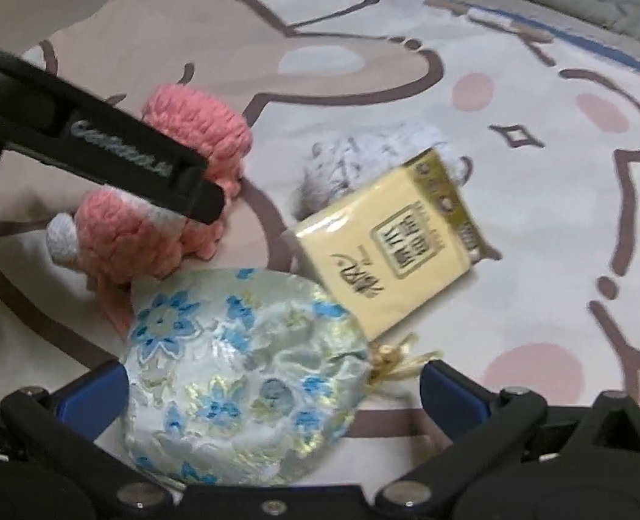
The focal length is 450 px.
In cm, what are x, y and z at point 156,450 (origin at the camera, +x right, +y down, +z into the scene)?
(-5.5, 6.6, 13.8)

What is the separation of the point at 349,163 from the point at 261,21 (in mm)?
240

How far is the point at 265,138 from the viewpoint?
0.276 meters

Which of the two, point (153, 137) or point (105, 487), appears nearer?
point (105, 487)

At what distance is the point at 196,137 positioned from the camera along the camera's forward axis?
0.201m

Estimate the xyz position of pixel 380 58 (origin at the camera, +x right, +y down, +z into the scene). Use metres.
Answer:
(0.048, -0.152, 0.320)

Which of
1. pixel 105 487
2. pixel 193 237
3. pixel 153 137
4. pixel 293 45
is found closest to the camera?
pixel 105 487

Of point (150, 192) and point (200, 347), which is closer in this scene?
point (150, 192)

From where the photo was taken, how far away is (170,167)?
0.132m

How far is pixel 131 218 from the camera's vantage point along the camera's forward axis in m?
0.185

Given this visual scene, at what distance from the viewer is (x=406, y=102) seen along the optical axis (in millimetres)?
289

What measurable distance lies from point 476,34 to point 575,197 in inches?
7.01

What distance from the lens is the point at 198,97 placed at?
205 mm

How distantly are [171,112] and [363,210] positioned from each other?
104mm

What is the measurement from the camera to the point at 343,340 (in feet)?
0.499

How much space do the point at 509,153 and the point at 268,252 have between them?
159 mm

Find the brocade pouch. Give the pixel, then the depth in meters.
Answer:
(244, 377), 0.148 meters

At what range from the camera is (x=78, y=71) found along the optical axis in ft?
1.085
